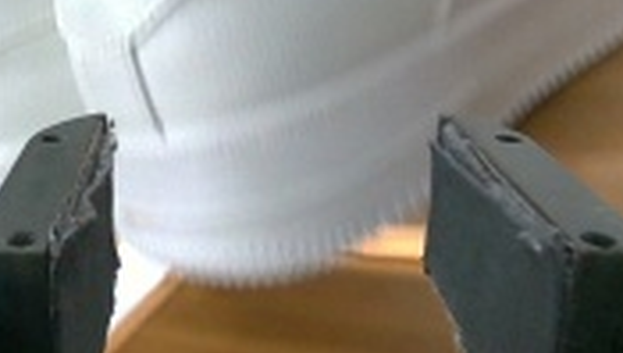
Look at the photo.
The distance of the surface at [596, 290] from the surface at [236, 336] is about 426 millimetres.
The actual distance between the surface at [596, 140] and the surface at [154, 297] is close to 399 millimetres.
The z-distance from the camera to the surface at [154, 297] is 551 millimetres.
